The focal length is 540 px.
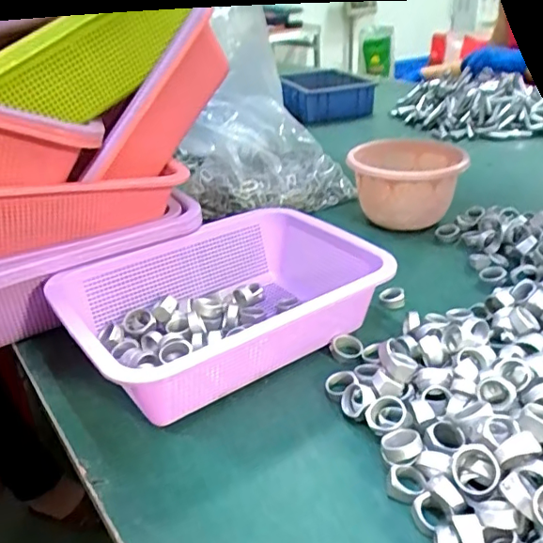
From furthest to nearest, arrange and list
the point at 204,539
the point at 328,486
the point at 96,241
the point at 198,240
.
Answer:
the point at 198,240
the point at 96,241
the point at 328,486
the point at 204,539

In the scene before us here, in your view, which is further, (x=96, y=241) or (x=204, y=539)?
(x=96, y=241)

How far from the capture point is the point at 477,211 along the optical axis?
0.72 meters

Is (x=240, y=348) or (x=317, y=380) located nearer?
(x=240, y=348)

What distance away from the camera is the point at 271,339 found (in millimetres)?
407

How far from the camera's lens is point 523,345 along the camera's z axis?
44.0cm

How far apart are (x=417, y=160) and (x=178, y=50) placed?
14.78 inches

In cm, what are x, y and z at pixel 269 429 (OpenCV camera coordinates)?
(-0.2, 11.8, 40.3)

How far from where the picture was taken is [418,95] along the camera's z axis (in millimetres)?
1256

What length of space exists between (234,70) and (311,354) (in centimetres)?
45.8

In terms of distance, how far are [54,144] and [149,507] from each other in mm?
273

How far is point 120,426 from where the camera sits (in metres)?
0.42

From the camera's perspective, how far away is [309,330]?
0.44 meters

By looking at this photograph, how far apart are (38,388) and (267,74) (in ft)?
1.80

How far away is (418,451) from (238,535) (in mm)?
125

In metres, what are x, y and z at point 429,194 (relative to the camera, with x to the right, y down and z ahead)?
(0.194, -0.094, 0.663)

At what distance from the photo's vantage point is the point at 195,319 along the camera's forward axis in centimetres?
49.9

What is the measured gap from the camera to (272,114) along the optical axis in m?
0.80

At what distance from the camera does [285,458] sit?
37.9 centimetres

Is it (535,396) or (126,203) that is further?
(126,203)

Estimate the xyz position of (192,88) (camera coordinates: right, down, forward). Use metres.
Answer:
(-0.081, -0.186, 0.552)

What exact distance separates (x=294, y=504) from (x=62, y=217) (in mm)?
325

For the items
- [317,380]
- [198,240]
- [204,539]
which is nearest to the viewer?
[204,539]
